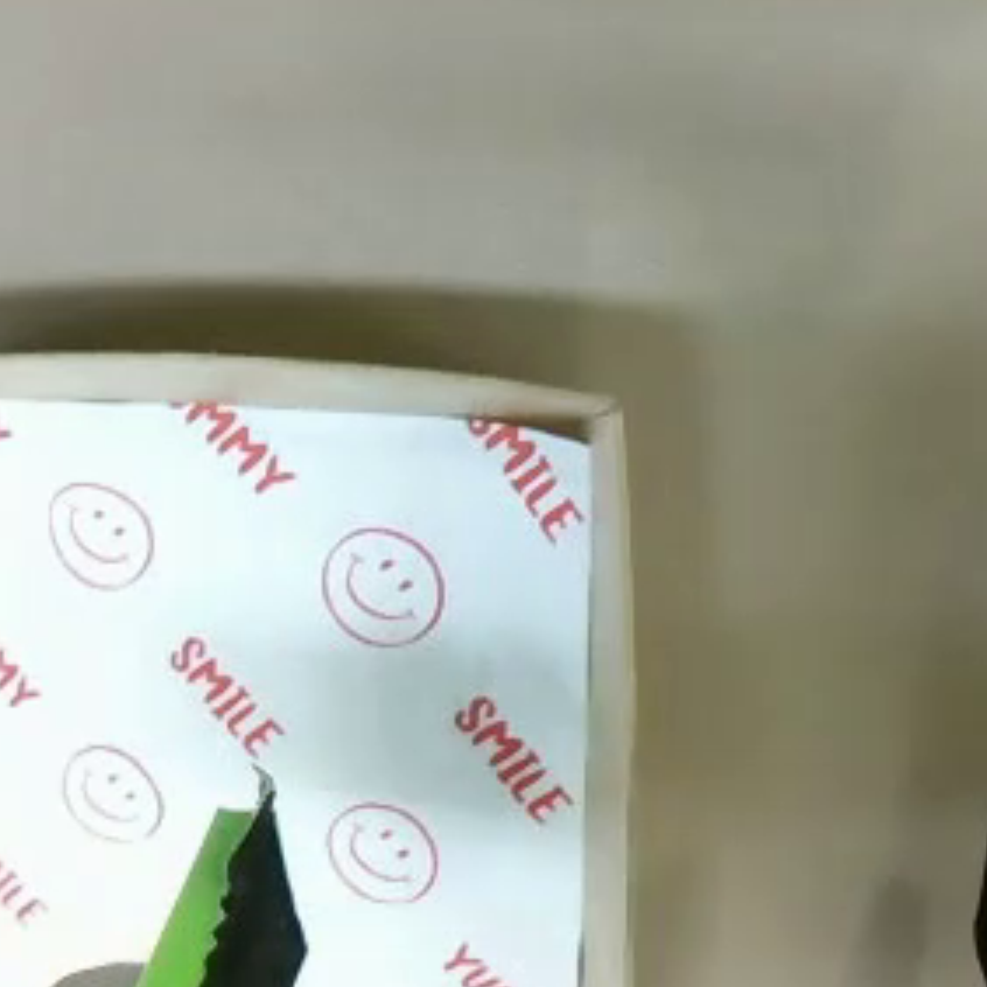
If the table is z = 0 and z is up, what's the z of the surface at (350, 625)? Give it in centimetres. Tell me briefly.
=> Its height is 0.0 cm.
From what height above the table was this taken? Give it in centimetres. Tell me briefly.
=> The camera is at 16.3 cm.
